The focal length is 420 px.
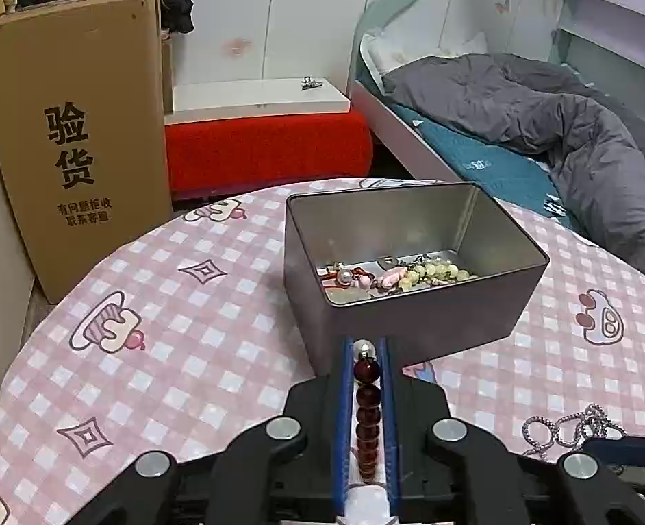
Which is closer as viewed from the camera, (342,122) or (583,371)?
(583,371)

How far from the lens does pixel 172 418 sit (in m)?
0.209

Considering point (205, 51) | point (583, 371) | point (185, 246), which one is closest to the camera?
point (583, 371)

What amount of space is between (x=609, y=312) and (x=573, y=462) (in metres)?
0.303

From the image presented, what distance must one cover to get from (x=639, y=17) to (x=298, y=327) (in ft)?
6.887

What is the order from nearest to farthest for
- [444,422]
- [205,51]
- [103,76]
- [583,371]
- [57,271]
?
[444,422] → [583,371] → [103,76] → [57,271] → [205,51]

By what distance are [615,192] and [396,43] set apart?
46.67 inches

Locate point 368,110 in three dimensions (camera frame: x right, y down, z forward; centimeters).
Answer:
(17.2, -59.7, 157.9)

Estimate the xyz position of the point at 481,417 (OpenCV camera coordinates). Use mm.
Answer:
(90, 91, 223)

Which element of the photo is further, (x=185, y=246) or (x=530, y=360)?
(x=185, y=246)

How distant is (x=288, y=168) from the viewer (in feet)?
4.970

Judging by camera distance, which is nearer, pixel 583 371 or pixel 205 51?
pixel 583 371

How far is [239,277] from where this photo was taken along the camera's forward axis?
11.60 inches

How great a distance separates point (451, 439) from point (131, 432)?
188mm

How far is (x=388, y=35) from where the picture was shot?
1588 mm

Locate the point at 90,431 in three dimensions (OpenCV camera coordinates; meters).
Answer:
(-0.129, 0.093, 0.194)

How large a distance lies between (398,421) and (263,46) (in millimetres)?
1697

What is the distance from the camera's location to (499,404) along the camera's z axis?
0.754 ft

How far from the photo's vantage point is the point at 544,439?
0.689 ft

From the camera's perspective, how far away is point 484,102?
1.246 m

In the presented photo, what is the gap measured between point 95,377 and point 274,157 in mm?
1319

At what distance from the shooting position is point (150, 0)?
2.404ft

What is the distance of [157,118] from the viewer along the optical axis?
92.5cm
